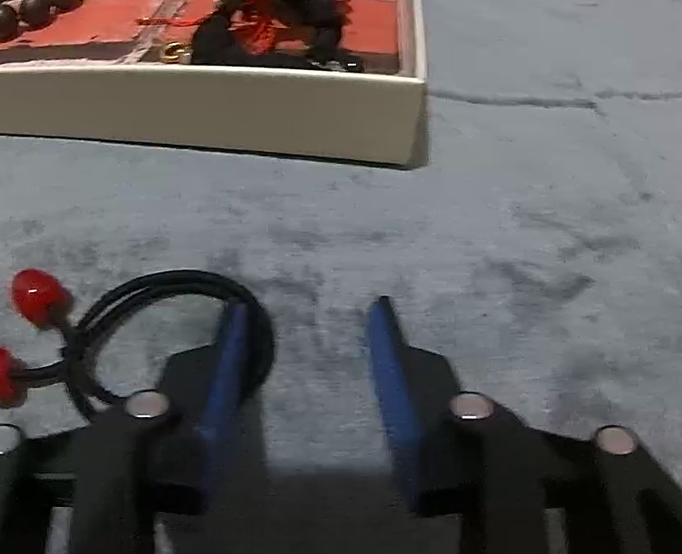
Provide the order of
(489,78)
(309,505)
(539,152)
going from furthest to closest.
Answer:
(489,78)
(539,152)
(309,505)

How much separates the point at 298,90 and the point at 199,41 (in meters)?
0.07

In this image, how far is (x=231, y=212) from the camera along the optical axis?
0.479ft

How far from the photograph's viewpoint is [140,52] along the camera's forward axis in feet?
0.63

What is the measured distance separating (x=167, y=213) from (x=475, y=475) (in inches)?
4.56

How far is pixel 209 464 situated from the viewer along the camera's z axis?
0.07 m

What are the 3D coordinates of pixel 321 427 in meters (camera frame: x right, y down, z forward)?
(-0.004, 0.036, 0.114)

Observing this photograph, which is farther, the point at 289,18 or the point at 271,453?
the point at 289,18

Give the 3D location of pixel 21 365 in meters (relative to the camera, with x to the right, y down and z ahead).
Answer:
(-0.084, 0.027, 0.111)

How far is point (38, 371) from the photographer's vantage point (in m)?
0.11

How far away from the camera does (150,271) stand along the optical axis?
133 millimetres

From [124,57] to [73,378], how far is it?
15.0cm

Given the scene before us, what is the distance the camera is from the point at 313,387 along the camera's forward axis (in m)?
0.12

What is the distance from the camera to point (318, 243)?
14.3cm

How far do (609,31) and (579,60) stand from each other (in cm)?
5.5

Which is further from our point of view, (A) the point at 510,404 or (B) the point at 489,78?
(B) the point at 489,78

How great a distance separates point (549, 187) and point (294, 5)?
0.12 metres

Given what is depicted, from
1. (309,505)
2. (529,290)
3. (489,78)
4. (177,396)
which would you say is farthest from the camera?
(489,78)

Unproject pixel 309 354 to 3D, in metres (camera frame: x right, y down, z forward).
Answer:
(-0.008, 0.020, 0.124)

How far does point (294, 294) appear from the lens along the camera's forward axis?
13.3 cm

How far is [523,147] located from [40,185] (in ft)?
0.57

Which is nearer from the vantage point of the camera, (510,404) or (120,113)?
(510,404)

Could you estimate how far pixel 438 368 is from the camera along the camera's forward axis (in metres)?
0.10
